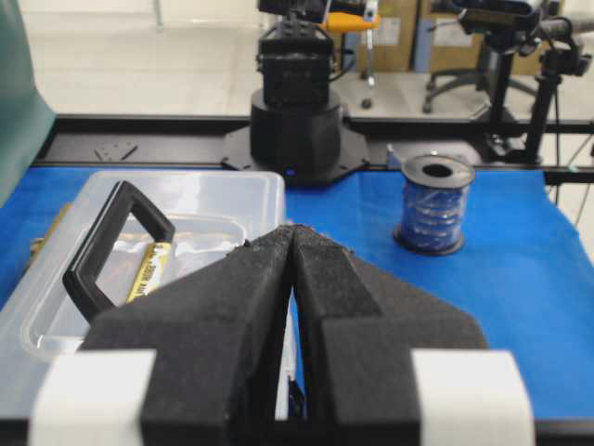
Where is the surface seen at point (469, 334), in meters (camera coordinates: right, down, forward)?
(0.019, 0.012, 0.061)

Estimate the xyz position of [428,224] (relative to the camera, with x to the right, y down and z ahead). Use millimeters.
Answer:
(141, 5, 584)

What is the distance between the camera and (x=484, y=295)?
0.373 feet

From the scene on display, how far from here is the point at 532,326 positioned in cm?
9.4

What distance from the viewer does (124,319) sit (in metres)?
0.07

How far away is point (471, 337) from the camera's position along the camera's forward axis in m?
0.06

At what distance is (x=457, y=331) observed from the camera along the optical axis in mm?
62

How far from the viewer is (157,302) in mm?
71

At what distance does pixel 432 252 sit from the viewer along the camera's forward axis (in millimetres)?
143

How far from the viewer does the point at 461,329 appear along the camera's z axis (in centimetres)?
6.2

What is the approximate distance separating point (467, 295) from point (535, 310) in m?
0.03

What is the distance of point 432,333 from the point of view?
2.45 inches

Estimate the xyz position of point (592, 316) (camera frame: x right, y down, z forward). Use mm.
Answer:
(49, 16, 94)
